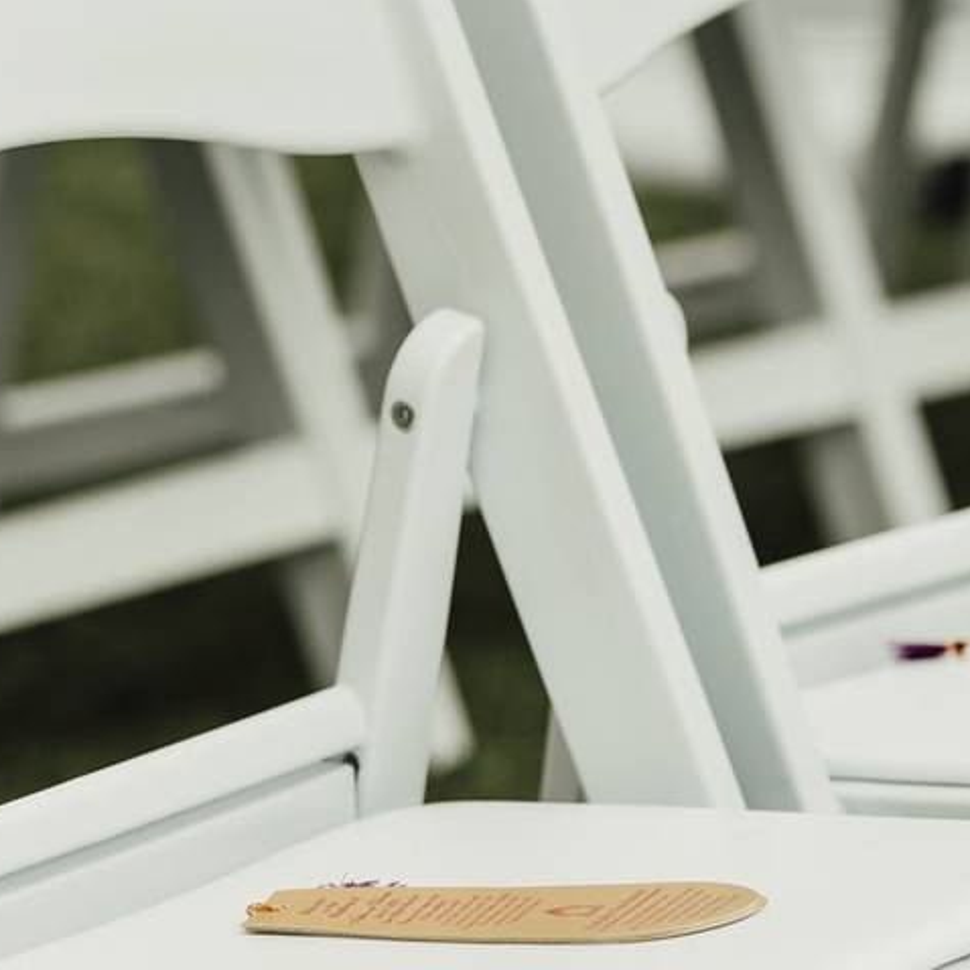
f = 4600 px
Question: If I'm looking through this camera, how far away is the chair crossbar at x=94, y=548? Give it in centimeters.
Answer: 225.6 cm

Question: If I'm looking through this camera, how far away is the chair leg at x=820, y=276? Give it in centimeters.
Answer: 236.0 cm

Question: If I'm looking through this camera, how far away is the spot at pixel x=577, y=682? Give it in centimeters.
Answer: 158.3 cm

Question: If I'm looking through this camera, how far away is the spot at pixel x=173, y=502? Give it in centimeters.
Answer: 228.0 cm

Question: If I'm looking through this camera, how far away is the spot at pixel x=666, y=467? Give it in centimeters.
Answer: 160.3 cm

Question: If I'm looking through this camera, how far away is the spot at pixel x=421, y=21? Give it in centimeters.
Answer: 158.4 cm

